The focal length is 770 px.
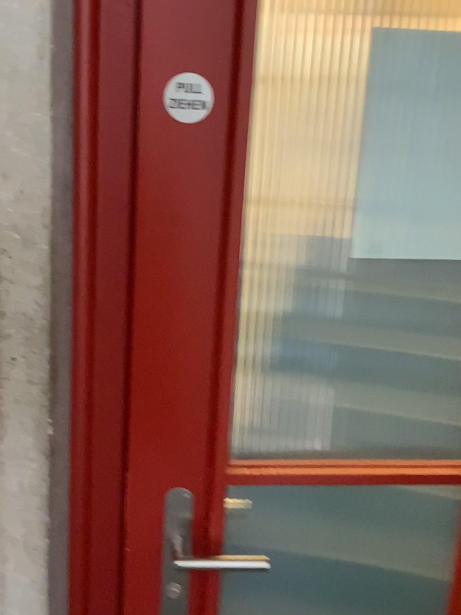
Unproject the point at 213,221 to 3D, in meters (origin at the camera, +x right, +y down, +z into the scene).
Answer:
(-0.02, -0.11, 0.99)

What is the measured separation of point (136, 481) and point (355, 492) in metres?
0.31

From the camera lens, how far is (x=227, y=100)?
37.4 inches

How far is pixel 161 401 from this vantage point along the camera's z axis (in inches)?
41.6

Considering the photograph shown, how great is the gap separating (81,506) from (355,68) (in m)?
0.70

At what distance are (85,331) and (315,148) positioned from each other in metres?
0.39

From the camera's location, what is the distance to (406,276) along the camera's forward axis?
3.66 ft

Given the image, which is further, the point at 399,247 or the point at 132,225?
the point at 399,247

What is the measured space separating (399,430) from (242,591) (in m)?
0.33

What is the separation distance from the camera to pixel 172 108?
95cm

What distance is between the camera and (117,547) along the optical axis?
3.68ft

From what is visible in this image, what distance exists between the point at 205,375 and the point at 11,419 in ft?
0.86

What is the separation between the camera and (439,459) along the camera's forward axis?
3.76ft

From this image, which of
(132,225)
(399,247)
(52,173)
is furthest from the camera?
(399,247)

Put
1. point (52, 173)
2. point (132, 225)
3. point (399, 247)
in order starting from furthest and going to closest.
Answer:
point (399, 247)
point (132, 225)
point (52, 173)

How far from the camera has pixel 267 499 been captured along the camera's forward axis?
1.11 meters

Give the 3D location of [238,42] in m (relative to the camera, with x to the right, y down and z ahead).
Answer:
(0.01, -0.32, 0.93)

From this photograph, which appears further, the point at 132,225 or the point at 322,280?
the point at 322,280

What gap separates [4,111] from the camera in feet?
2.78

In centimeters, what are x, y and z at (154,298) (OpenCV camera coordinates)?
(-10, -1, 101)

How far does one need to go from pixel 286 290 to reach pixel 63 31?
1.49ft

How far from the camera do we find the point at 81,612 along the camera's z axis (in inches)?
44.6

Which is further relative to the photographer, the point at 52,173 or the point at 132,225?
the point at 132,225
